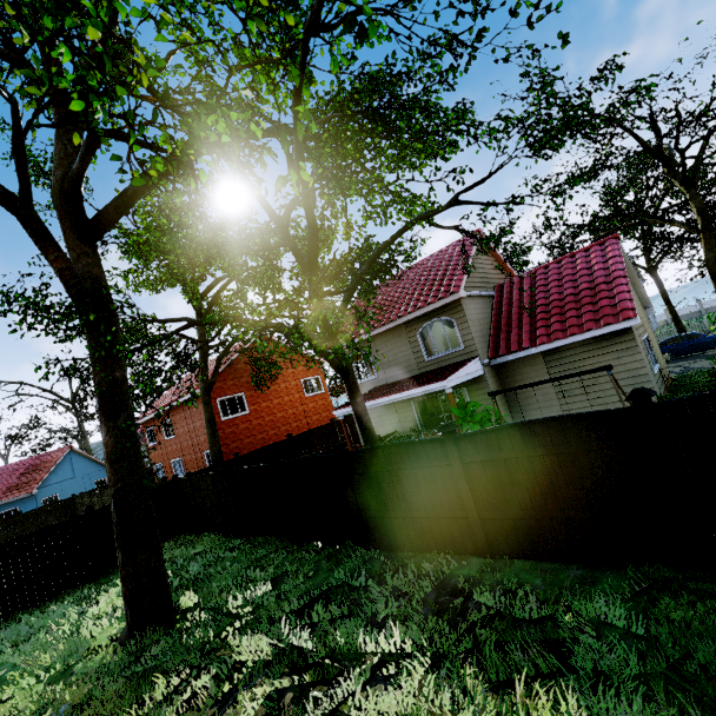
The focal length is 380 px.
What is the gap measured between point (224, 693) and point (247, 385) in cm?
2119

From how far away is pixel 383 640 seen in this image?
18.0ft

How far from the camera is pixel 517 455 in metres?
6.32

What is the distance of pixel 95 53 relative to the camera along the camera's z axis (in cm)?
1010

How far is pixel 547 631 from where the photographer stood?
4.93 metres

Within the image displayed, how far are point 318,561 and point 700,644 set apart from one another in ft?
24.0

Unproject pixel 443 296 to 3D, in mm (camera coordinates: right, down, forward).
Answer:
(3535, -2561, 15644)

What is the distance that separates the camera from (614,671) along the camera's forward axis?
3.99 meters

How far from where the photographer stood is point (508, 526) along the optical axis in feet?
21.7

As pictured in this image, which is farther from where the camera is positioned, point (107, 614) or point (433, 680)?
point (107, 614)

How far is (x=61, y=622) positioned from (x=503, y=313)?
18.6 m

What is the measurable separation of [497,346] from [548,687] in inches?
518

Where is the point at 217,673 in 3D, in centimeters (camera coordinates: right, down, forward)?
(-228, 511, 611)

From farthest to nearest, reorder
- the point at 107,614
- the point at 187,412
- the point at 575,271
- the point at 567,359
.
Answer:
1. the point at 187,412
2. the point at 575,271
3. the point at 567,359
4. the point at 107,614

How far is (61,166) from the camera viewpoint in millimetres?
9530

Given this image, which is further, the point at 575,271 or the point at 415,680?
the point at 575,271

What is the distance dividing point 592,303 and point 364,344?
1009cm

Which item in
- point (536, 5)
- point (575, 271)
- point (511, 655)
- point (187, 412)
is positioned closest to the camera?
point (511, 655)

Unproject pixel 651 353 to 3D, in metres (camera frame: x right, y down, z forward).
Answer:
(11.81, -0.16, 15.26)

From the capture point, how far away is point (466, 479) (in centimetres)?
697

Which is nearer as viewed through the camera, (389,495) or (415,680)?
(415,680)

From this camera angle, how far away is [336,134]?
7.66 m

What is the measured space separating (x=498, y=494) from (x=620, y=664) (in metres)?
2.69
